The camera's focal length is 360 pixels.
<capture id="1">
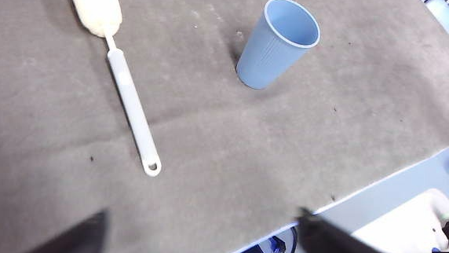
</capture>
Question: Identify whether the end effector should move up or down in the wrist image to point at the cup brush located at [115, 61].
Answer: Nudge it up.

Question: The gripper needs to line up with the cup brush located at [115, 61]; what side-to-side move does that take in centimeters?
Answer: That's 10.6 centimetres left.

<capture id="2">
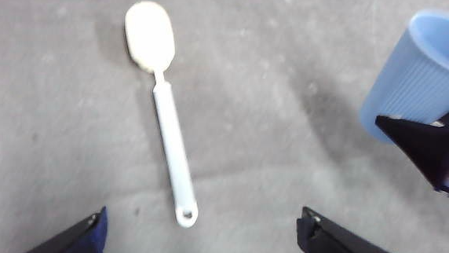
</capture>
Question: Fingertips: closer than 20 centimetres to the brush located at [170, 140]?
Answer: No

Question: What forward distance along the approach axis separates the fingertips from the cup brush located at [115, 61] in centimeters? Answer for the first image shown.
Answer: About 32.7 centimetres.

